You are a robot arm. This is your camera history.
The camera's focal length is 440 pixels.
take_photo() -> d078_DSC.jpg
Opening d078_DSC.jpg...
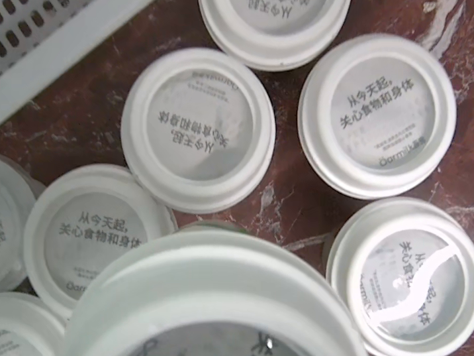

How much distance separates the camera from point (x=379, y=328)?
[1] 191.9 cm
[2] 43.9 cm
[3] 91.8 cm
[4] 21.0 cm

[4] 21.0 cm

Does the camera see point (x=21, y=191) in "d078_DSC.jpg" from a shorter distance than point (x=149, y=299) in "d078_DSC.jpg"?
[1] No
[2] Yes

[1] No

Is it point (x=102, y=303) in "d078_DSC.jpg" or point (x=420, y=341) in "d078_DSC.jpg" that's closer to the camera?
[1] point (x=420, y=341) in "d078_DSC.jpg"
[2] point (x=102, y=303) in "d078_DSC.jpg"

[2] point (x=102, y=303) in "d078_DSC.jpg"

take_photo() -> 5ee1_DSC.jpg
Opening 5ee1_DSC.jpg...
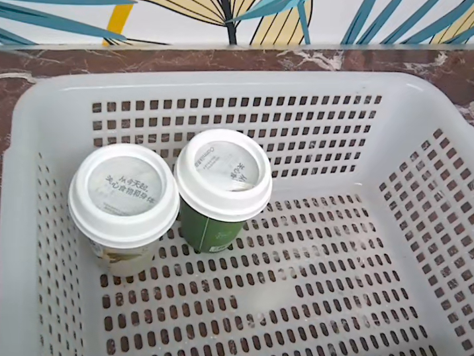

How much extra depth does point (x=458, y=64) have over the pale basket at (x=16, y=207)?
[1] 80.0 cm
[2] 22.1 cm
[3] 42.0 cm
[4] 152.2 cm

[3] 42.0 cm

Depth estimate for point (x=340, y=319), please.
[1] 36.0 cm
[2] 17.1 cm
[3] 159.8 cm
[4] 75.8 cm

[1] 36.0 cm

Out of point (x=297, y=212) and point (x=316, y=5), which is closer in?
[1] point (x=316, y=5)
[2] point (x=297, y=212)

[2] point (x=297, y=212)

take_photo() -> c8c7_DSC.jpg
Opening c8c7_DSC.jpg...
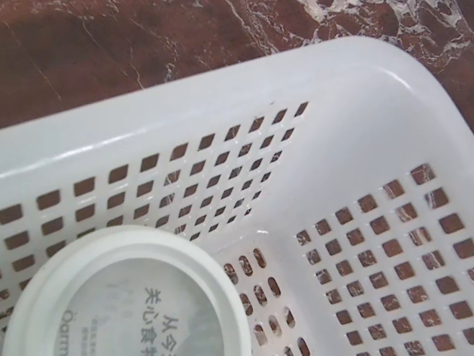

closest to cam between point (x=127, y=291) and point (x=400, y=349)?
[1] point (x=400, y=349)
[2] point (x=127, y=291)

[2] point (x=127, y=291)

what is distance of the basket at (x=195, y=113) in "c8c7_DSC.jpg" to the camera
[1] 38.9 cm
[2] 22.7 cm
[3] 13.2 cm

[3] 13.2 cm

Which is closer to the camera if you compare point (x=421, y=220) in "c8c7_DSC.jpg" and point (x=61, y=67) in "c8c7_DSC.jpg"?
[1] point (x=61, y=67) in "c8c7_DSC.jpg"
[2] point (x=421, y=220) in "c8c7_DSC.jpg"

[2] point (x=421, y=220) in "c8c7_DSC.jpg"

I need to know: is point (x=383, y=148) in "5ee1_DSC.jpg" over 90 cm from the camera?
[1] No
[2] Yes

[1] No

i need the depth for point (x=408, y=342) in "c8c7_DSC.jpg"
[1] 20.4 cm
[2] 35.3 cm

[1] 20.4 cm

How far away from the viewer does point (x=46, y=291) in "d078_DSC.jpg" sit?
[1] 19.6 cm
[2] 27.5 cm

[1] 19.6 cm

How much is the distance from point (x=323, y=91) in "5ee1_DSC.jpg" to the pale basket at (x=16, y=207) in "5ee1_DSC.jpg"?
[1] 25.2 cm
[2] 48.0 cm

[1] 25.2 cm

